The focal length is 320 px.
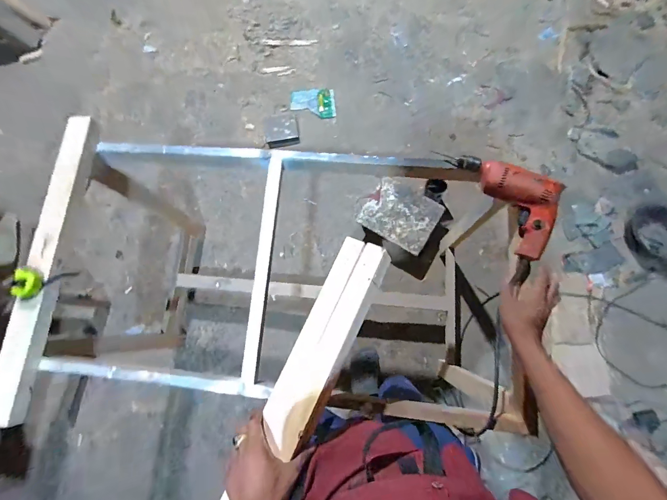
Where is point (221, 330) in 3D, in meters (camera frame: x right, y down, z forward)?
(-0.512, 0.367, 1.469)

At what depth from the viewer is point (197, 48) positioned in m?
1.881

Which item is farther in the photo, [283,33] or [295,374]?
[283,33]

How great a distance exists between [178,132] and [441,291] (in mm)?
1547

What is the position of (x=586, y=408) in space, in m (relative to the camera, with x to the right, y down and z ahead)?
(0.337, 0.211, 0.428)

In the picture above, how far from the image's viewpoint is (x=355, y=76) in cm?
188.7

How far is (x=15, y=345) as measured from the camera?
0.705 meters

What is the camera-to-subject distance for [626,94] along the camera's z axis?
1.763 meters

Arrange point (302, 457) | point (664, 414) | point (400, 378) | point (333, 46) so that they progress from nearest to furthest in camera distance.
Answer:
point (302, 457) → point (400, 378) → point (664, 414) → point (333, 46)

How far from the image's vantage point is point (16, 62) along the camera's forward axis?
74.73 inches

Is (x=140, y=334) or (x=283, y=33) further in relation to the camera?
(x=283, y=33)

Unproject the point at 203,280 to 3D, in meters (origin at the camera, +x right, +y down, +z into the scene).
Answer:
(-0.566, 0.132, 1.398)

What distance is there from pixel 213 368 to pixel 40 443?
81.8 centimetres

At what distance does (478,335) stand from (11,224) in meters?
2.424

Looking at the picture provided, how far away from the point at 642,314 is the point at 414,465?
1.445m

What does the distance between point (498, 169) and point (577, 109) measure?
1.495m

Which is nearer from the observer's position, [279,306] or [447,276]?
[447,276]

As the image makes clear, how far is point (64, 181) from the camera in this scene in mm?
792

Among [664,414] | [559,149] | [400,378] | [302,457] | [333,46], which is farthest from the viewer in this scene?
[333,46]

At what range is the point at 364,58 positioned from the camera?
6.084 feet

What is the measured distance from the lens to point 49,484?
138.8 cm

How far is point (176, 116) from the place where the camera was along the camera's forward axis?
68.84 inches

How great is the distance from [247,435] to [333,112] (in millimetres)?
1579
